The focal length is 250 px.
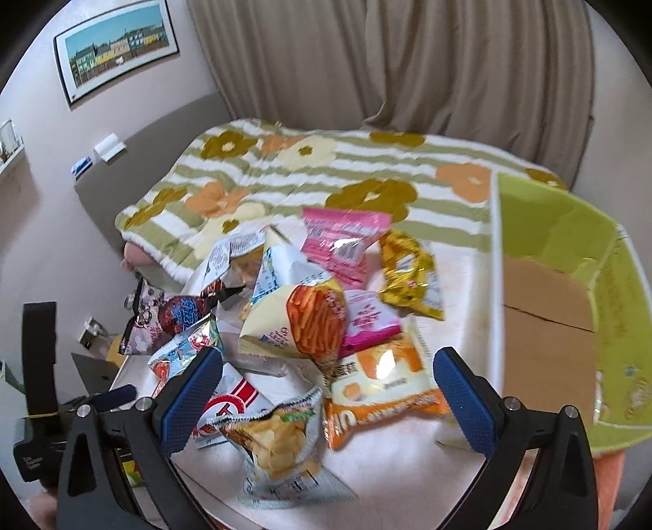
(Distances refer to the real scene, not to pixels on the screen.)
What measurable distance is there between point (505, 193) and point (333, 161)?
83.0 cm

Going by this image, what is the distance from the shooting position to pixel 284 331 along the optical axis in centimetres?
17.4

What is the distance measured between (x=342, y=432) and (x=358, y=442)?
0.110 feet

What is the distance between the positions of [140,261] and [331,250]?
882 mm

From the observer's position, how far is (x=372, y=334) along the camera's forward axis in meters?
0.215

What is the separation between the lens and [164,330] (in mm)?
264

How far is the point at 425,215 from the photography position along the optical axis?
2.244 feet

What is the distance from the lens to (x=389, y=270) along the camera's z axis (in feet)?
0.975

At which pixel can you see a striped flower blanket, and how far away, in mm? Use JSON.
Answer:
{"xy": [310, 171], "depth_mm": 936}

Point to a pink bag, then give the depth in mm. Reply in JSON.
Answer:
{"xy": [346, 240], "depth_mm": 295}

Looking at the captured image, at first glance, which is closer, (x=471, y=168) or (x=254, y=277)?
(x=254, y=277)

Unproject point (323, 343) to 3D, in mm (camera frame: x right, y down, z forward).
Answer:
(-4, 52, 195)

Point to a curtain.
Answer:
(408, 61)

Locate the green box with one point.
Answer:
(570,285)

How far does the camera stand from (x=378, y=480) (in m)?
0.180

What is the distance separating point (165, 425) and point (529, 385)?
1.050 feet

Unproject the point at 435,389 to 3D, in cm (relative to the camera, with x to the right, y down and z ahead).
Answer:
(9.8, 10.3, 19.9)

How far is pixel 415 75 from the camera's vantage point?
86.3 cm

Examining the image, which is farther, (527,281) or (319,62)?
(319,62)

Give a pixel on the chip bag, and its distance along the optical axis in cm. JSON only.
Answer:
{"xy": [276, 444], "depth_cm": 16.7}

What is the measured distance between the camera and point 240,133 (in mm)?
1184

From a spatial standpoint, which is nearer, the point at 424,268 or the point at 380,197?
the point at 424,268

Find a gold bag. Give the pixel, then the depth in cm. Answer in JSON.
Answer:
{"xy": [411, 273], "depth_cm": 28.3}
